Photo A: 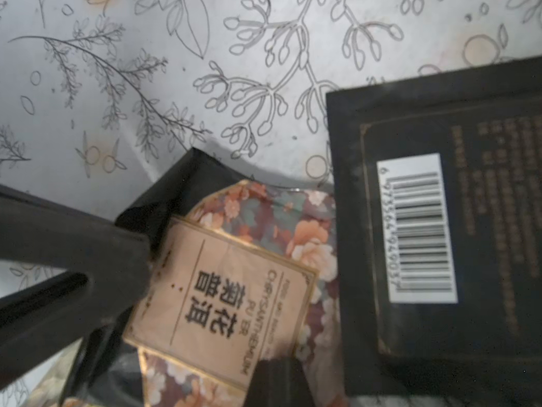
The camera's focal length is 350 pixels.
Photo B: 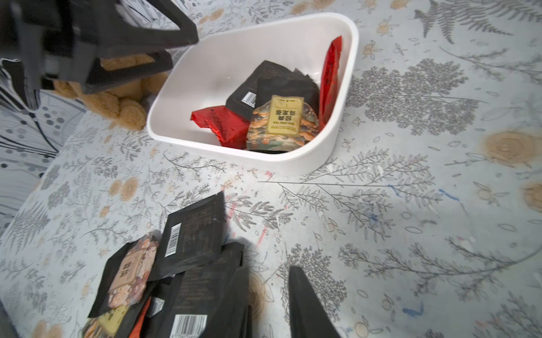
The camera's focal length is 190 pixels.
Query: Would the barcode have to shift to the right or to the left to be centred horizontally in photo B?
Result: Right
